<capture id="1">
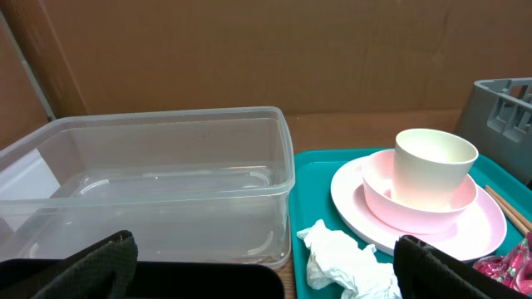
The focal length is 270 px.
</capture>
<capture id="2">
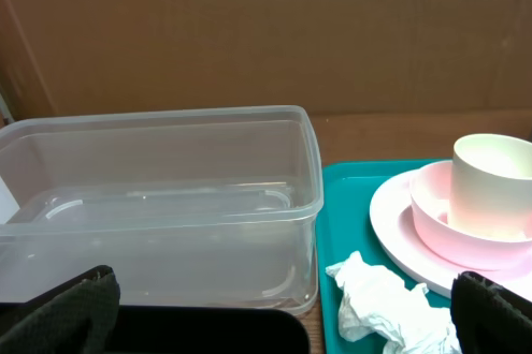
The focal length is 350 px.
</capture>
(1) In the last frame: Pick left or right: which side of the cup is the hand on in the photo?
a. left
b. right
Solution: a. left
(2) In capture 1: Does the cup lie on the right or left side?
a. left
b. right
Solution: b. right
